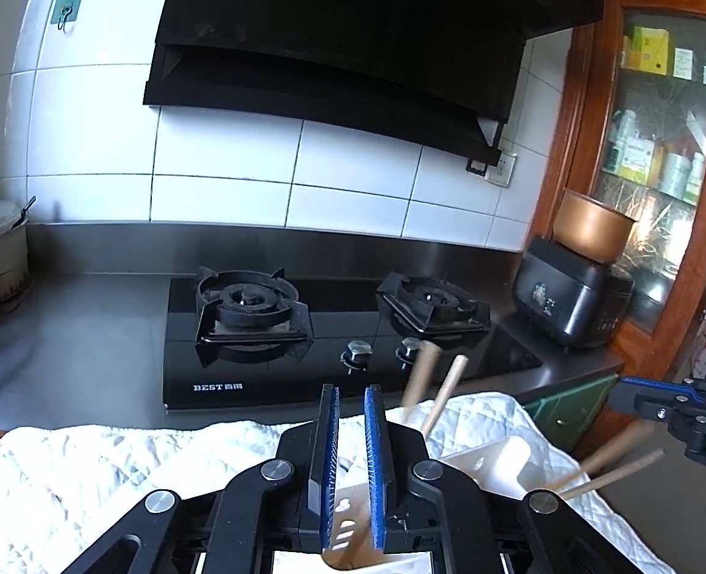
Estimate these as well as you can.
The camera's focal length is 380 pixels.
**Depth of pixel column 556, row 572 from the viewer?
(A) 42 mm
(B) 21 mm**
(A) 42 mm

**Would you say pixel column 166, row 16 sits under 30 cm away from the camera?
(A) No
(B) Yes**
(A) No

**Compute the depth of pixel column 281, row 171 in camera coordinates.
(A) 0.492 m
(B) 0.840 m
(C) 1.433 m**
(B) 0.840 m

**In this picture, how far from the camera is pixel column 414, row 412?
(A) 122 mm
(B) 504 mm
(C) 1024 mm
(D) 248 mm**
(B) 504 mm

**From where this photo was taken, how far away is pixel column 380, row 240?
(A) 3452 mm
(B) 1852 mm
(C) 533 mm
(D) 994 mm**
(D) 994 mm

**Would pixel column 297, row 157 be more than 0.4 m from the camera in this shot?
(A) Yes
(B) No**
(A) Yes

